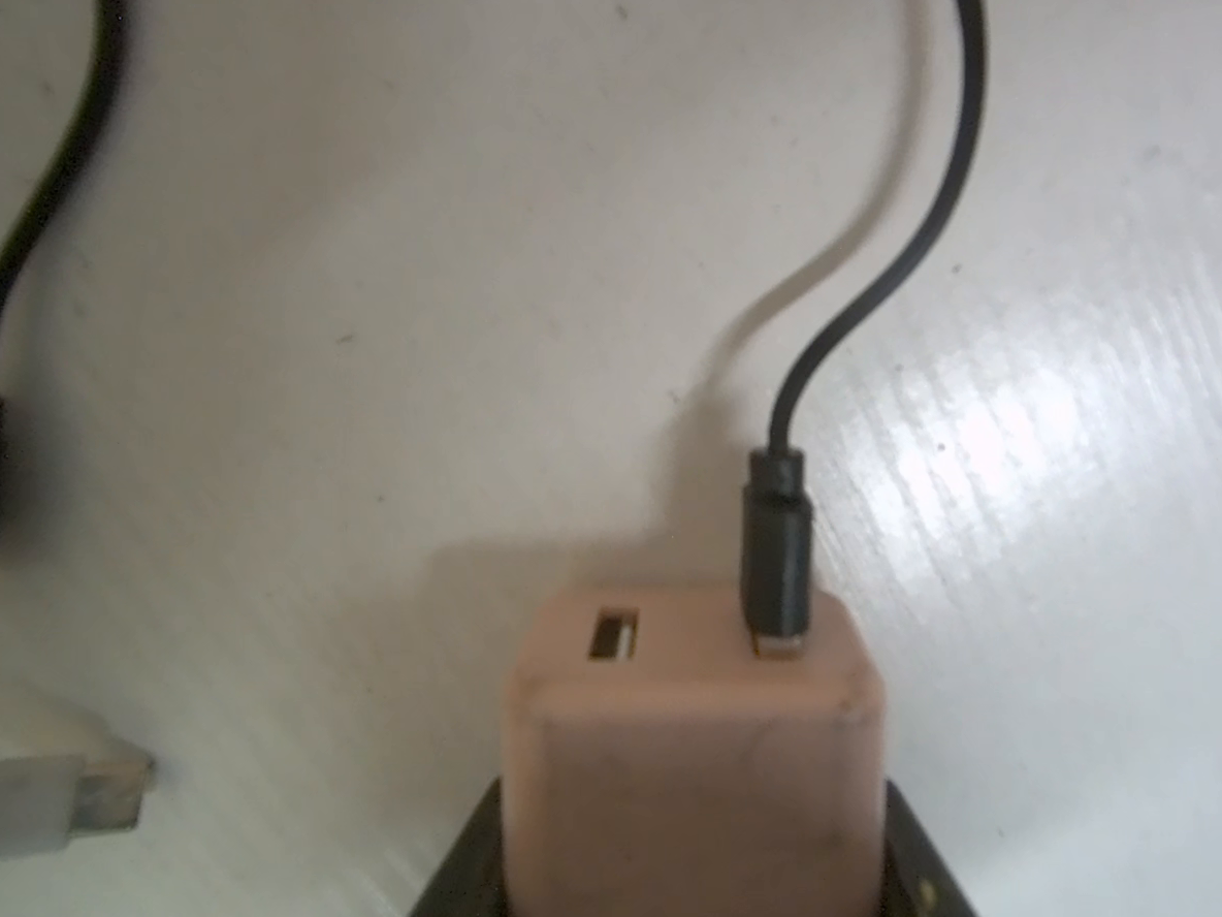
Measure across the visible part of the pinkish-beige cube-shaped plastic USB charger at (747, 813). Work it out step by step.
Real span ≈ 3.9 cm
Endpoints: (502, 813), (885, 813)
Apparent span = 885 - 502 = 383 px
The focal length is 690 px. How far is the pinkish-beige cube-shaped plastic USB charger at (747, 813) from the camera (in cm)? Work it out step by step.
Depth = focal length · real span / apparent span = 690 · 3.9 / 383 = 7.0 cm
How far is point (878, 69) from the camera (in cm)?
7.7
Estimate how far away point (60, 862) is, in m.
0.097
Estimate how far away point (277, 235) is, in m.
0.080
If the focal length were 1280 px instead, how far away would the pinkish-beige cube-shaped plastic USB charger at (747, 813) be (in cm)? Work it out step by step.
Depth = focal length · real span / apparent span = 1280 · 3.9 / 383 = 13.0 cm
